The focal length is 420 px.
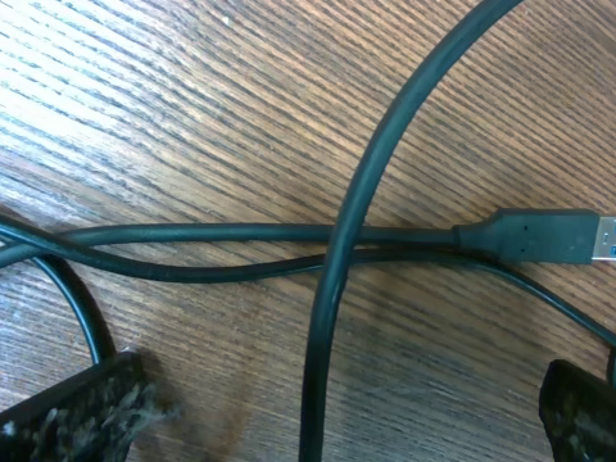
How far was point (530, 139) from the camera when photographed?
0.111 meters

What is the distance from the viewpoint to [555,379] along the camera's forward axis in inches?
3.40

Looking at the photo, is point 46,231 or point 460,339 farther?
point 460,339

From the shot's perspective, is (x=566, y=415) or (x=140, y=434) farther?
(x=140, y=434)

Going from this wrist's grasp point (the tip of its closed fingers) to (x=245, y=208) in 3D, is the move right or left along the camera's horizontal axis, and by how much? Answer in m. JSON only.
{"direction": "left", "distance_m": 0.023}

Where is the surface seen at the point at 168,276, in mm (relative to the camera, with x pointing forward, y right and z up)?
(100, -32, -11)

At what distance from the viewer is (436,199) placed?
109mm

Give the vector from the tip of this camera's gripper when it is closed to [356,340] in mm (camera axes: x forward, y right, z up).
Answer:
(16, 5, 4)

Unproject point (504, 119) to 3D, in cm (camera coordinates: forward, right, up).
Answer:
(10.9, 5.4, 3.0)

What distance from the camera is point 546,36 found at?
0.354 feet

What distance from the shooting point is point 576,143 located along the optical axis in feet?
0.373

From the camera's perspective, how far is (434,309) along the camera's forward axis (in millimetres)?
114

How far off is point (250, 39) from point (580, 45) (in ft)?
0.299

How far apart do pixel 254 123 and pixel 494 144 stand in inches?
2.54

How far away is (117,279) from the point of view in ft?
0.325

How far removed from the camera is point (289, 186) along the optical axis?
0.336 ft

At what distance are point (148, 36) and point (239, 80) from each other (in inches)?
0.81

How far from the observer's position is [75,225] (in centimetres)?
9.6

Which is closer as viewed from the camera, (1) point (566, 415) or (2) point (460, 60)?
(1) point (566, 415)

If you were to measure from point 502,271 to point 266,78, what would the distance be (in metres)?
0.081

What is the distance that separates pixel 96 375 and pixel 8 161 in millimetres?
49

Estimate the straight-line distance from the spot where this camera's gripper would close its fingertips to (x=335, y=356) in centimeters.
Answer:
1.6

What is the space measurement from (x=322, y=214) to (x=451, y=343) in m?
0.053

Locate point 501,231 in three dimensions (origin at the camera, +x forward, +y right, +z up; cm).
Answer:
(10.7, 5.2, 0.0)

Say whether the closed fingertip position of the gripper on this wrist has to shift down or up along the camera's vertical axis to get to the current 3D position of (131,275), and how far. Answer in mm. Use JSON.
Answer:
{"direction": "up", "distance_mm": 24}
